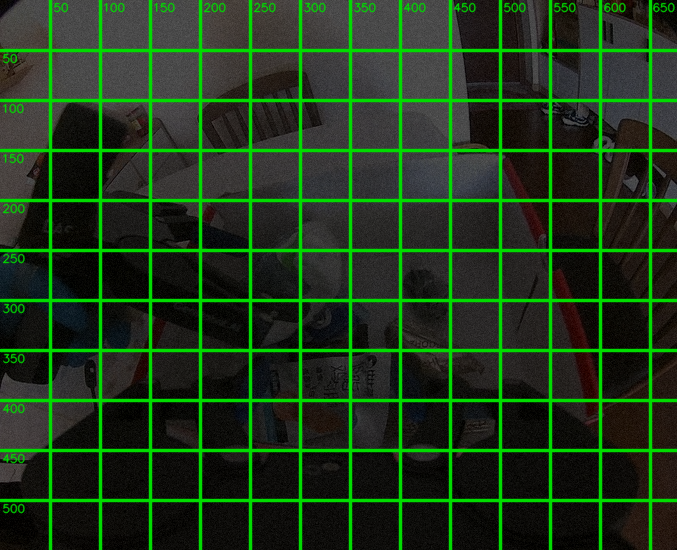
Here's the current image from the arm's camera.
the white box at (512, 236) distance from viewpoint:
212 mm
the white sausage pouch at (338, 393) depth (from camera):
219 mm
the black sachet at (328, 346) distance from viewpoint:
242 mm
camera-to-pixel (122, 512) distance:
35 mm
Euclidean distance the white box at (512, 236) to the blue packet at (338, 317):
152 mm
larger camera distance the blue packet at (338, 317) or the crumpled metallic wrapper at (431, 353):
the blue packet
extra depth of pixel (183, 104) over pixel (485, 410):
950 mm
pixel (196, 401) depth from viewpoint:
75 mm
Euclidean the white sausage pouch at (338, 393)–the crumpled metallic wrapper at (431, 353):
71 mm
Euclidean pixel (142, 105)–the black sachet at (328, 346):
1382 mm
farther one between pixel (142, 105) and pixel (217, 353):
pixel (142, 105)
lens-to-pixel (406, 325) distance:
227 mm
